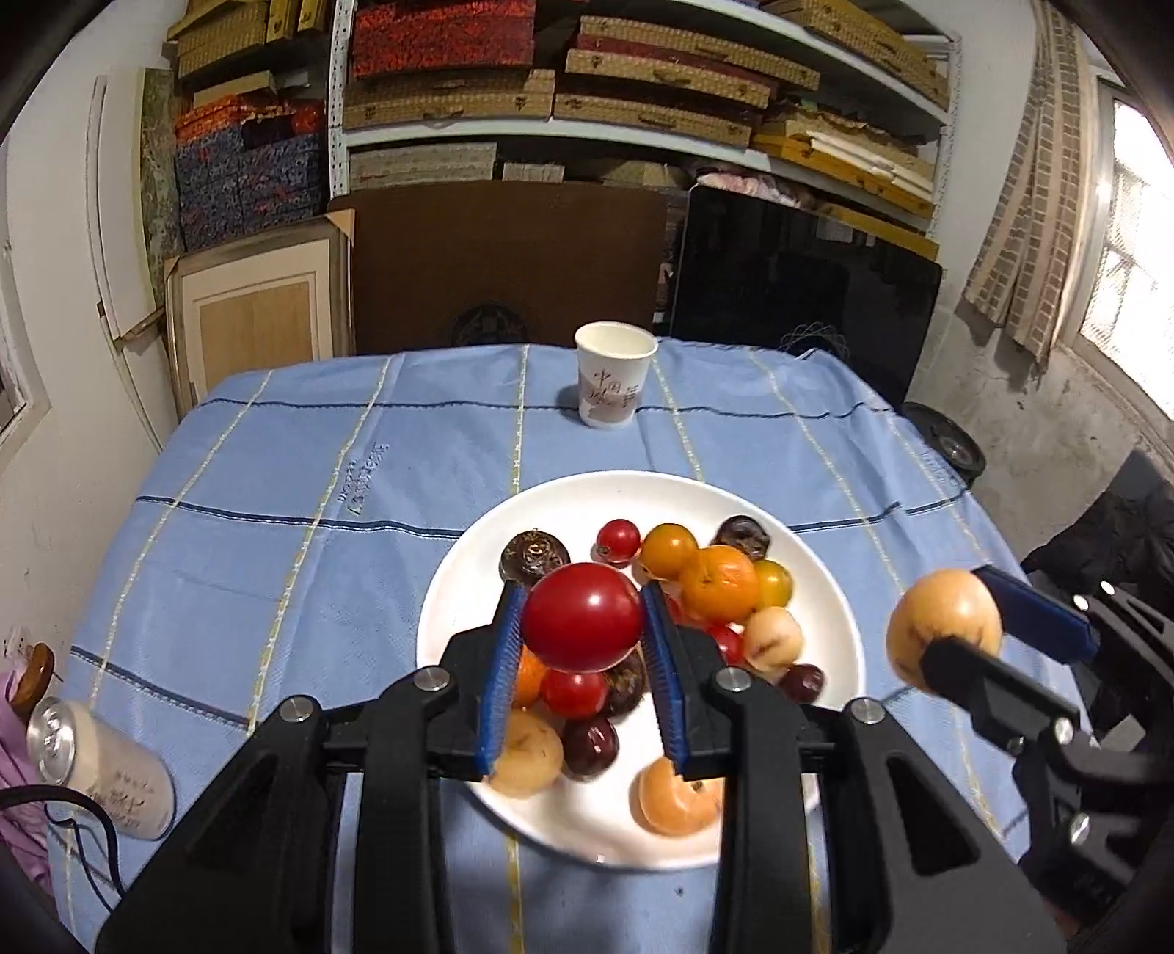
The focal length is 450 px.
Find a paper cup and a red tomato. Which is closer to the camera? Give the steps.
Paper cup: at (615, 382), depth ≈ 38.5 cm
Red tomato: at (582, 617), depth ≈ 10.2 cm
Depths: 10.2 < 38.5
Closer to the camera: red tomato
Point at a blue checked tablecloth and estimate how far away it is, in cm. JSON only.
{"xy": [294, 514], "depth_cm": 30.7}
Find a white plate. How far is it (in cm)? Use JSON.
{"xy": [822, 580], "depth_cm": 26.6}
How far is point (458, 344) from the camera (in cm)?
116.2
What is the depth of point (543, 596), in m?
0.11
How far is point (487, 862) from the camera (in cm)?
15.9
